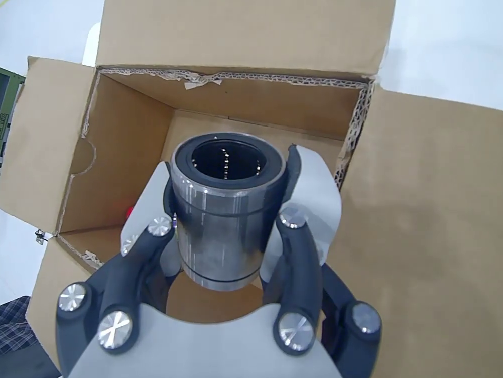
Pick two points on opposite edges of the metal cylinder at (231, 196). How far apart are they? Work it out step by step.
Physical size ≈ 7.9 cm
Edge pixels: (223, 132), (243, 286)
Size in the image = √((243 − 223)² + (286 − 132)²) = 155 px
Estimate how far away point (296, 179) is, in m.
0.092
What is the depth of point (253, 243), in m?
0.104
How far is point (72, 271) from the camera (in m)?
0.273
